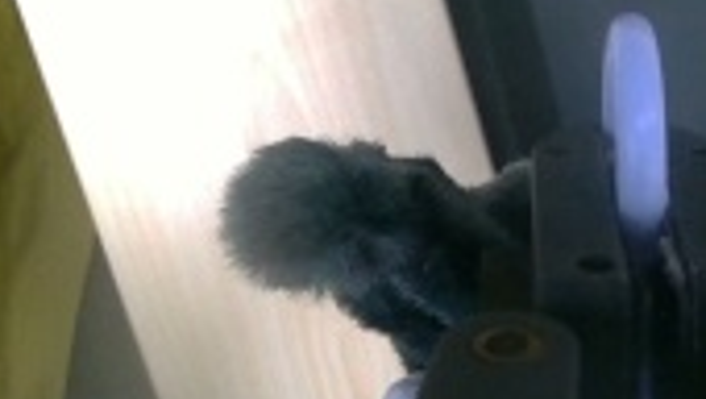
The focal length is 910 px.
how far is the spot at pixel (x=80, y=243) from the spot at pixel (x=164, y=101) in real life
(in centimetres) 11.6 cm
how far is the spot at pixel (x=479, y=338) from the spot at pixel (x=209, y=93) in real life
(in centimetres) 22.7 cm
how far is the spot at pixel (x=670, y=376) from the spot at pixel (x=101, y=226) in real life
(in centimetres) 25.7 cm
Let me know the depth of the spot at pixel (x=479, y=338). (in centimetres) 7.3 cm
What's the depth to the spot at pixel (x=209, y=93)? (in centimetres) 28.9 cm
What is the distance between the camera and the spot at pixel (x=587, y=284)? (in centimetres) 7.7 cm
